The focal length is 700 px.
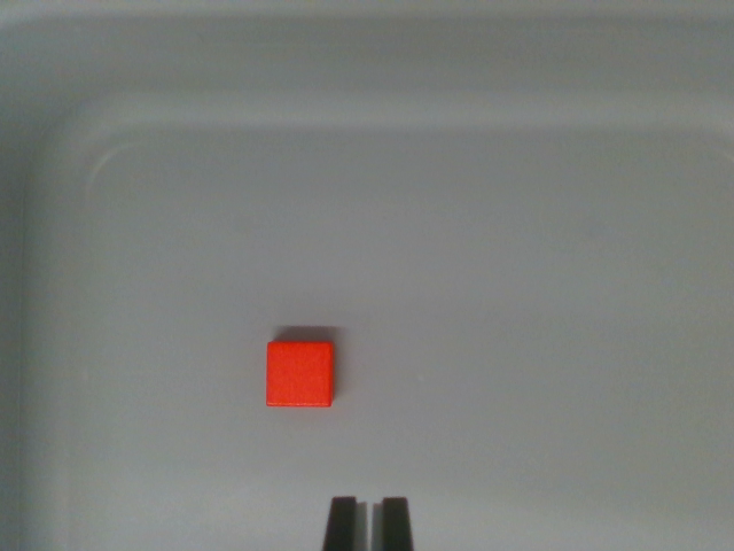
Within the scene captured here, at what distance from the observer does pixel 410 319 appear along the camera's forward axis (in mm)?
495

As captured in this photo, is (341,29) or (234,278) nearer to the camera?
(341,29)

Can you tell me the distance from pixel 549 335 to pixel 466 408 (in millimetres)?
78

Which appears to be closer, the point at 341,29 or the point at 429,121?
the point at 341,29

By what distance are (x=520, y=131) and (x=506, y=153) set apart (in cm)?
1.8

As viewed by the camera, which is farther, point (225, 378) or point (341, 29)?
point (225, 378)

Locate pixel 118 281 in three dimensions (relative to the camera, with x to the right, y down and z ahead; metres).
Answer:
(-0.181, -0.001, 0.502)

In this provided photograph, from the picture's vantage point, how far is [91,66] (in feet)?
1.489

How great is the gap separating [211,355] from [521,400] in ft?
0.725

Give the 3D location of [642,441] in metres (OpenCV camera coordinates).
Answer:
(0.187, 0.109, 0.489)

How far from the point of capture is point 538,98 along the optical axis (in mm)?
493

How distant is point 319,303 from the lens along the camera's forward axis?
49.7cm

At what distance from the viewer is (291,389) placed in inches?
18.70

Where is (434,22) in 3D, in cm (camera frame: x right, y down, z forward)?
(3.7, -15.4, 41.8)

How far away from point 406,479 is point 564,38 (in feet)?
1.018

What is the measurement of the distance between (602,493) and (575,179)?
21.8cm

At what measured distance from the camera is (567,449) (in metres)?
0.490

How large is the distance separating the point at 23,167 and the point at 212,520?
0.922ft

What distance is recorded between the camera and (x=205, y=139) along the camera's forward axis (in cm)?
50.1

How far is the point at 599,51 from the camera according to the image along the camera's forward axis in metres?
0.451

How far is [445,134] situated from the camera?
1.627 feet
